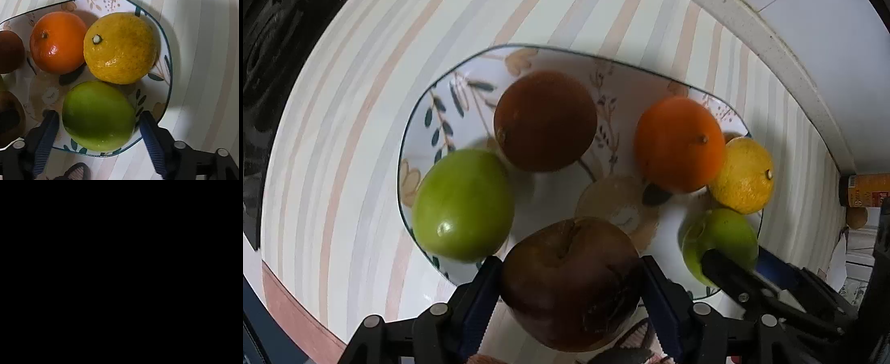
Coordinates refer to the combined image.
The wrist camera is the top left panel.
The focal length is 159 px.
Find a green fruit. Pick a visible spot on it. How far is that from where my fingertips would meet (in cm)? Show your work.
Where the fingertips would meet: at (99, 116), depth ≈ 12.9 cm
Green fruit: at (98, 115), depth ≈ 10.1 cm
Ahead = object depth - fingertip depth = 10.1 - 12.9 = -2.8 cm
Right of the fingertips ≈ -0.1 cm
Down from the fingertips ≈ -0.9 cm
Total distance = √(ahead² + right² + down²) = √((-2.8)² + (-0.1)² + (-0.9)²) = 2.9 cm
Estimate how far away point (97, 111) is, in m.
0.102
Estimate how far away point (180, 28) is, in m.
0.144
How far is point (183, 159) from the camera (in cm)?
5.8
